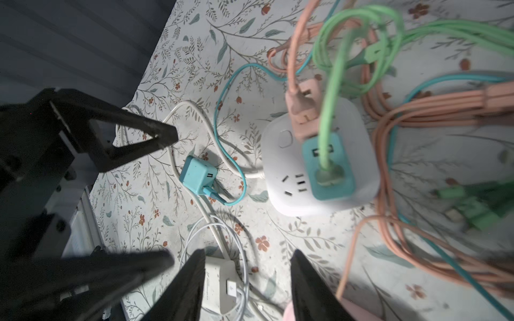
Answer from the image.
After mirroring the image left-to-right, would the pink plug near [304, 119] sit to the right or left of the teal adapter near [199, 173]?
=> left
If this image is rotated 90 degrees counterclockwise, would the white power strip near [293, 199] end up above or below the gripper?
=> above
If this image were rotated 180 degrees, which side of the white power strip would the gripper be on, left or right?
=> right
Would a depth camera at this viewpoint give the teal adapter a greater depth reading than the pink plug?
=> yes
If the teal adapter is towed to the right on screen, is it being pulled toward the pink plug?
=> yes
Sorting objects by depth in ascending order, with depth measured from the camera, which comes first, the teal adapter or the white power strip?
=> the white power strip
